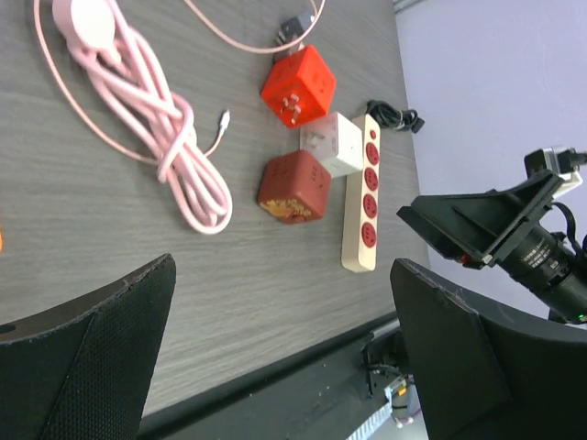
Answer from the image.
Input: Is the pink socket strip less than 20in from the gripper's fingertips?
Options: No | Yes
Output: Yes
